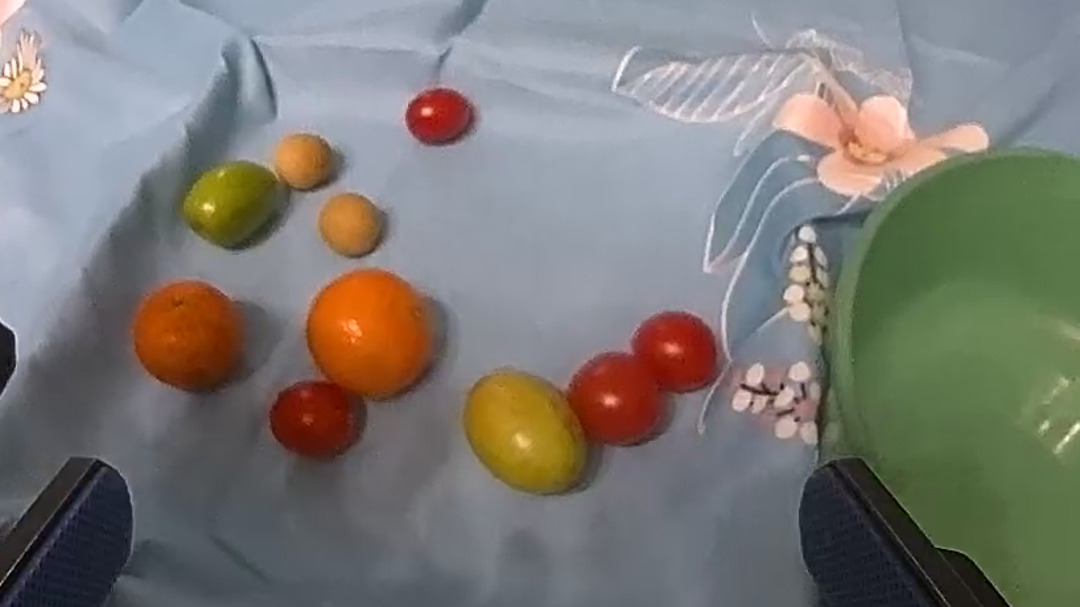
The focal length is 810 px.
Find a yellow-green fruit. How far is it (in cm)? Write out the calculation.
Location: (519, 422)
Endpoints: (490, 373), (558, 492)
Apparent size = sqrt((558 - 490)^2 + (492 - 373)^2) = 137 px
Actual size: about 4.4 cm
Distance from the camera = focal length * actual size / apparent size = 810 * 4.4 / 137 = 26.0 cm
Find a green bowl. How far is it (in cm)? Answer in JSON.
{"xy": [1076, 387], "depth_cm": 25.0}
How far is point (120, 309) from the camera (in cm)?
31.2
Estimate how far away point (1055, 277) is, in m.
0.260
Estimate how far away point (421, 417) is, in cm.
28.4
